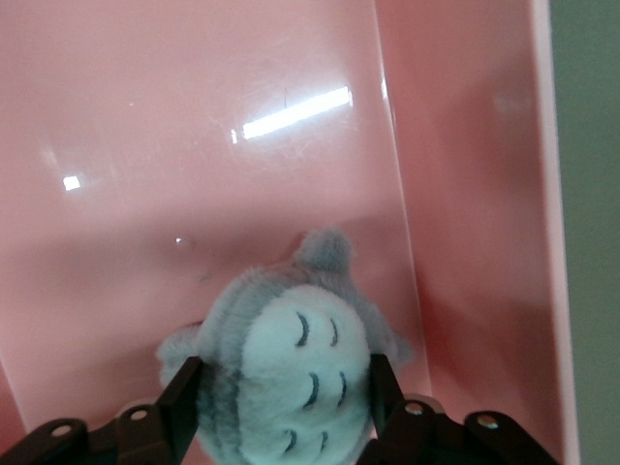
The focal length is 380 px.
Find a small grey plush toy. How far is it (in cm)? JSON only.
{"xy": [287, 339], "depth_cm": 13.0}
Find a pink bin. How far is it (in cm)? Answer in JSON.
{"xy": [181, 136], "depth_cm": 17.4}
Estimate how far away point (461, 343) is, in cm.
15.8
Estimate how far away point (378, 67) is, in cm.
17.2
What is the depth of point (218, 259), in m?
0.186
